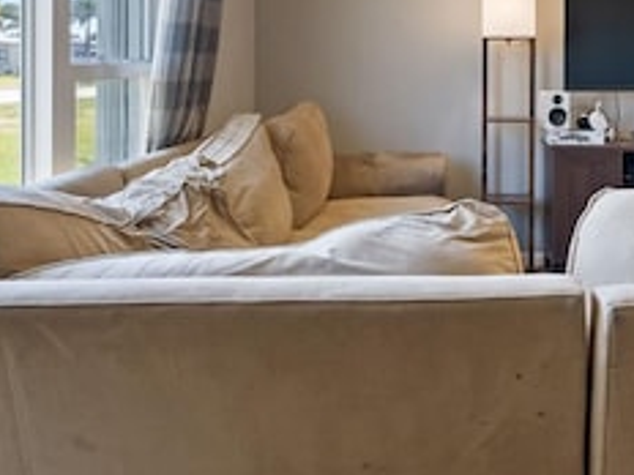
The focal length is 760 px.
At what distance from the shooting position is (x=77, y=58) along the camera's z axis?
8.68ft

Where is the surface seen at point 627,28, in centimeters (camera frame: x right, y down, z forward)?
(156, -104, 353)

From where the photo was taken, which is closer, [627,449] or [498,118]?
[627,449]

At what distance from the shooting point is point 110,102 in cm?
303

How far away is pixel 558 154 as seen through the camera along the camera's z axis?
3519 millimetres

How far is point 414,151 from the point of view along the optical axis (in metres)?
4.05

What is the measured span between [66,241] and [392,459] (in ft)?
2.09

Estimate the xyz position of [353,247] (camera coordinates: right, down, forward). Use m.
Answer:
(0.06, 0.01, 1.08)

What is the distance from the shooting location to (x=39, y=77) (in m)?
2.40

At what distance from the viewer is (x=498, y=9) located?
353 centimetres

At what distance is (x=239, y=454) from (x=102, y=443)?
6.6 inches

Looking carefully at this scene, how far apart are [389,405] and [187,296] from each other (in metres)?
0.28

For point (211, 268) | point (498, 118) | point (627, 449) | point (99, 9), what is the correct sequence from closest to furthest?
point (627, 449), point (211, 268), point (99, 9), point (498, 118)

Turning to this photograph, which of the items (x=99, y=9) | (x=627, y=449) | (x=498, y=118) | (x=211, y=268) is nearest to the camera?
(x=627, y=449)

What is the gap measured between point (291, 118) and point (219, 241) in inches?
54.0

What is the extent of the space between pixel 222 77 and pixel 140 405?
2.91 metres

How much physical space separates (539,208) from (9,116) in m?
2.68

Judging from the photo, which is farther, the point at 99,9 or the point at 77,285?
the point at 99,9

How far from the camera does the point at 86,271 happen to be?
3.76 ft

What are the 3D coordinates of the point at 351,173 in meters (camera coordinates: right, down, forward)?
(0.18, -0.32, 3.70)

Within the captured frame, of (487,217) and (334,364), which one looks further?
(487,217)

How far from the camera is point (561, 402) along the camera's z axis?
0.94 metres

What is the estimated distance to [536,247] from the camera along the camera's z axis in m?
4.06
